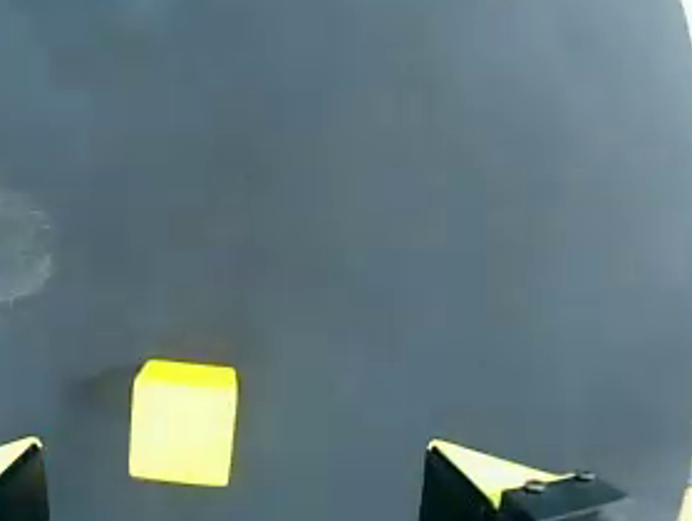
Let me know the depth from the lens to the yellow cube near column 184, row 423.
13.8 cm.
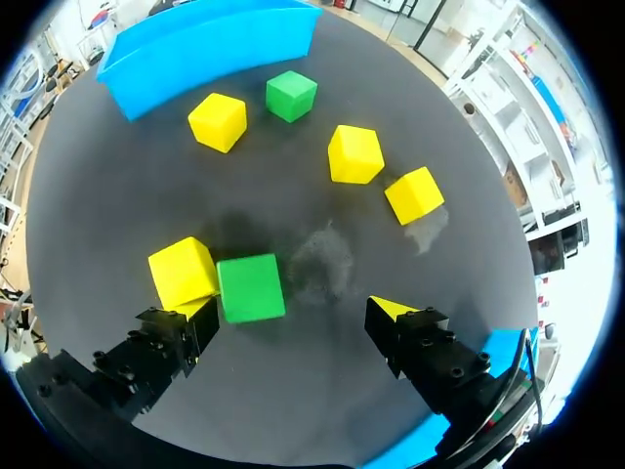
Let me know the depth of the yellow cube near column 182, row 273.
9.1 cm.
